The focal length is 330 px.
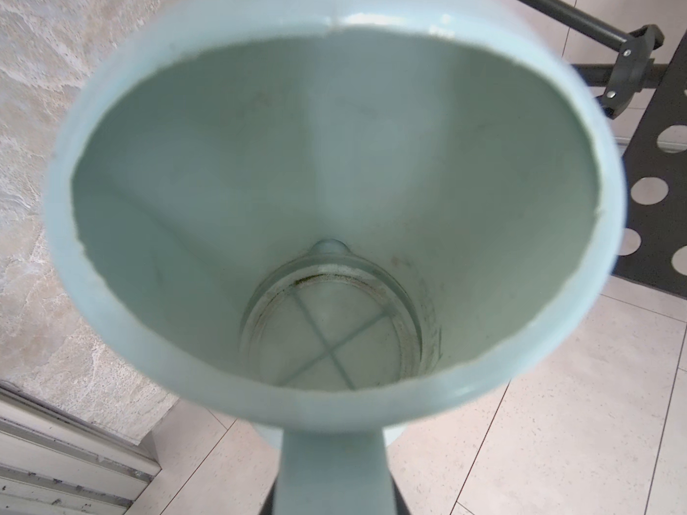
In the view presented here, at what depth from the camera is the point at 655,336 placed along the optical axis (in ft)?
1.259

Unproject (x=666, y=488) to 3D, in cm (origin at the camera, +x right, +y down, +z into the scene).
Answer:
(29.3, 19.6, 29.6)

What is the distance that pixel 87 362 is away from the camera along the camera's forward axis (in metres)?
0.283

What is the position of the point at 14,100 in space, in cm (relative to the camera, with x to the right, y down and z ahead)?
(-20.9, -9.3, 20.7)

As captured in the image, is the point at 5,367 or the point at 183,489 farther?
the point at 183,489

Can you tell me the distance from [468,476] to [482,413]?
2.56 inches

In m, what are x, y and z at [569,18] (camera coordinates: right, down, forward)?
(0.219, -0.216, 0.344)

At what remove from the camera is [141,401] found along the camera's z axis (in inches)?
13.28

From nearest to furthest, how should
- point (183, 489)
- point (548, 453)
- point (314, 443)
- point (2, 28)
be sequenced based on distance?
point (314, 443)
point (2, 28)
point (548, 453)
point (183, 489)

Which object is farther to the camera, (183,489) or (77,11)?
(183,489)

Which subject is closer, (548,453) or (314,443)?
(314,443)

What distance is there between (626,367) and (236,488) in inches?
17.94

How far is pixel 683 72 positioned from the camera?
30.0 cm

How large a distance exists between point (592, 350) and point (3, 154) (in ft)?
1.857

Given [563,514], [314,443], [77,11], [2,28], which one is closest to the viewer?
[314,443]

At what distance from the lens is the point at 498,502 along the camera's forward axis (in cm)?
31.1

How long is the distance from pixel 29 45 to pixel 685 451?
0.608 metres

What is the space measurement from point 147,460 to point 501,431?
0.410 metres

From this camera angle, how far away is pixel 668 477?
0.989 ft

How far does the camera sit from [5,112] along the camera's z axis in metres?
0.205

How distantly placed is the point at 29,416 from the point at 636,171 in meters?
0.550

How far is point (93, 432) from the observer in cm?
30.6

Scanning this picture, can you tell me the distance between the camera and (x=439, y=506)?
12.54 inches
